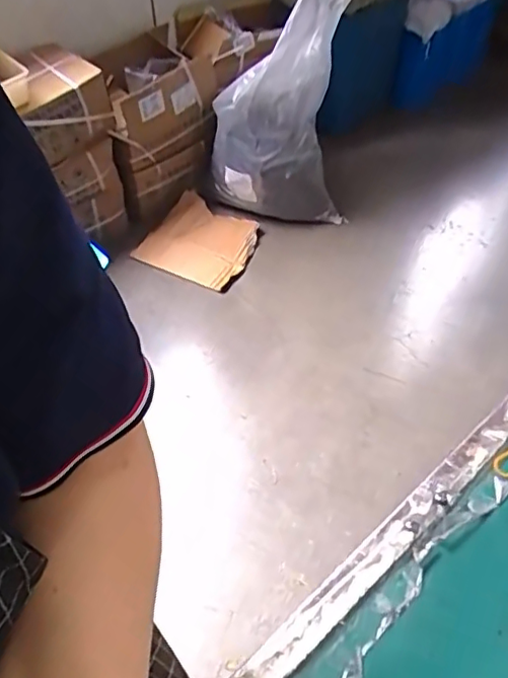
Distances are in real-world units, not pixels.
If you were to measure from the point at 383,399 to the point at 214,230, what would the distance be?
75.8 centimetres

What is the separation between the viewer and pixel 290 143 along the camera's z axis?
1.718m

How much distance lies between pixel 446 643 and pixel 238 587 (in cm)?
80.2

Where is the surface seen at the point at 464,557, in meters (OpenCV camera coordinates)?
(0.121, 0.125, 0.347)

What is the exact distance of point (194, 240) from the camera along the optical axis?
1787 millimetres

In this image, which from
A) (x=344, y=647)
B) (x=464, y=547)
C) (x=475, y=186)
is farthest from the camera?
(x=475, y=186)

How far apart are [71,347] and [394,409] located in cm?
113.6

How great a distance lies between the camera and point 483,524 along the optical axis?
35.9 centimetres

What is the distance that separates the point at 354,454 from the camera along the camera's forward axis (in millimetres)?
1214

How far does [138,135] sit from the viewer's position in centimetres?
164.1

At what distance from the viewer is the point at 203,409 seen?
1.349 metres

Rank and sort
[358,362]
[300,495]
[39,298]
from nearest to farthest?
[39,298]
[300,495]
[358,362]

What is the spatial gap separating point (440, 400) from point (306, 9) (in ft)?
3.255

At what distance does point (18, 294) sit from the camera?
0.210 meters

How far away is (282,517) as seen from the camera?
3.749 ft

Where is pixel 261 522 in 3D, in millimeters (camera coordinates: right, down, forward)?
(13, 348, 1142)

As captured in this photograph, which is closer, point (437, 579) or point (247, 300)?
point (437, 579)

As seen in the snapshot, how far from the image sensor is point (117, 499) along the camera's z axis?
298 mm

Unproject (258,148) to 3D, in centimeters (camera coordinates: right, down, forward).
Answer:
(1.1, -52.0, 160.4)

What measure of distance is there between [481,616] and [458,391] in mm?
985

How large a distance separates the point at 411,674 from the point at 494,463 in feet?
0.458

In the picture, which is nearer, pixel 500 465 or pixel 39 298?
pixel 39 298

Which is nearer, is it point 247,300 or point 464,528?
point 464,528
